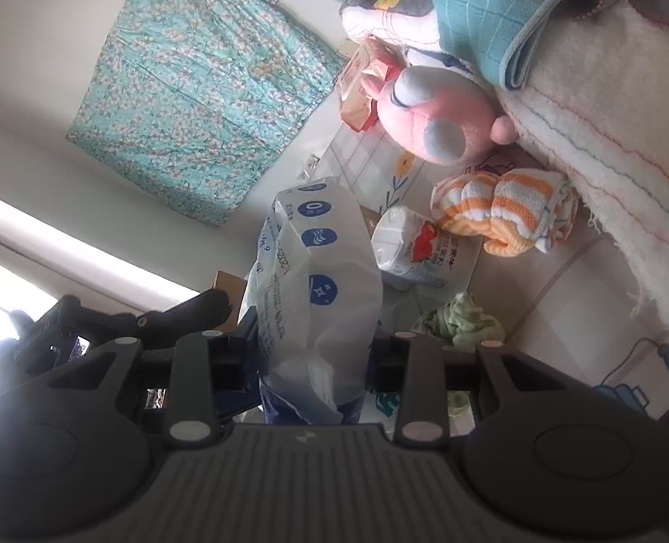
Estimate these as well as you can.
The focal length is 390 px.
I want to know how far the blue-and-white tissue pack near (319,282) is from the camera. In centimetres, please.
11.2 centimetres
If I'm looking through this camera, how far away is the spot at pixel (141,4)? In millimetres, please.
1690 millimetres
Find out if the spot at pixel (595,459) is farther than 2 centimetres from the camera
yes
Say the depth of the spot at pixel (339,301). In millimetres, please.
110 millimetres
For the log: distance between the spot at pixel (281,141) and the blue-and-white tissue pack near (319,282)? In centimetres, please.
232.8 centimetres
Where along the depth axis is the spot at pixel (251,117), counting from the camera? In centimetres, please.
217.9 centimetres
